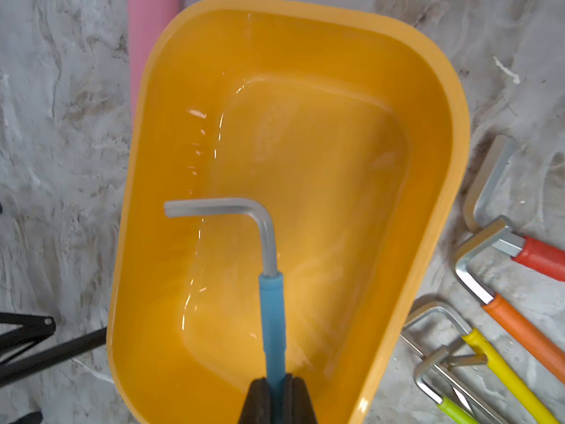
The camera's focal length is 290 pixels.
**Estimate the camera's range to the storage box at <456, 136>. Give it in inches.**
4.3in

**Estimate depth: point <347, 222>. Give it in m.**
0.188m

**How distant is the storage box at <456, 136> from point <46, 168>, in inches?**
14.0in

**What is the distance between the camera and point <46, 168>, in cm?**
29.5cm

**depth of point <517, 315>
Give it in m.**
0.158m

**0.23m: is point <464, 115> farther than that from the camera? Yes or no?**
no

